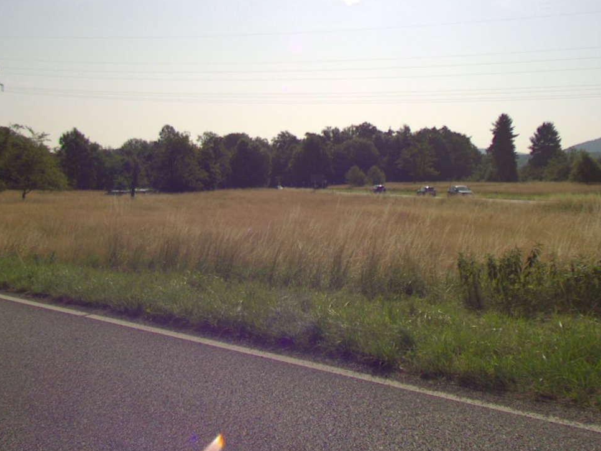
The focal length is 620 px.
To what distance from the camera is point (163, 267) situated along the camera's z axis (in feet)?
30.4

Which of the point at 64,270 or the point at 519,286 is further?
the point at 64,270

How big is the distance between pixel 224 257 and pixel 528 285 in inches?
165

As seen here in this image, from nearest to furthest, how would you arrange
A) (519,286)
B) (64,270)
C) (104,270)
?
(519,286) → (64,270) → (104,270)

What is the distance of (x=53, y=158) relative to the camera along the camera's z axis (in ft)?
195

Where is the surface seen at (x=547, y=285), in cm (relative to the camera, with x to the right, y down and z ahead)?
(277, 64, 731)

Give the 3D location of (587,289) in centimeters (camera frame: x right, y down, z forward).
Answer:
(313, 67, 714)

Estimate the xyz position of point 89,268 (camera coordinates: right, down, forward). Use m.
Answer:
(-3.39, 0.67, 9.81)

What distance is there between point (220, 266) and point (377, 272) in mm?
2518

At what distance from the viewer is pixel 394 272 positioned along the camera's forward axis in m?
8.17

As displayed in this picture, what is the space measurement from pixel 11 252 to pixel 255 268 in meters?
5.12

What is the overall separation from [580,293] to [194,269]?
4943 millimetres

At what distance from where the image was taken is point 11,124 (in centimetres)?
5388

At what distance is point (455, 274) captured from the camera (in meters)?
8.43

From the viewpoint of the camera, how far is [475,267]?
7.21 metres

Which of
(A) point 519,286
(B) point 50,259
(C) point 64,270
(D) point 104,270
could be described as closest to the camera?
(A) point 519,286

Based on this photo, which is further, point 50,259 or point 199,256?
point 50,259

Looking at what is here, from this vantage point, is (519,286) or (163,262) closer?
(519,286)

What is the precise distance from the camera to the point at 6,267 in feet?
30.0

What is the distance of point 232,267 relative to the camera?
29.4 ft

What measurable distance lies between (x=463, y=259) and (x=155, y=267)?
437 cm

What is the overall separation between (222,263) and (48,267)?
2.75 meters

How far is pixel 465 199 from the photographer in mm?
58213
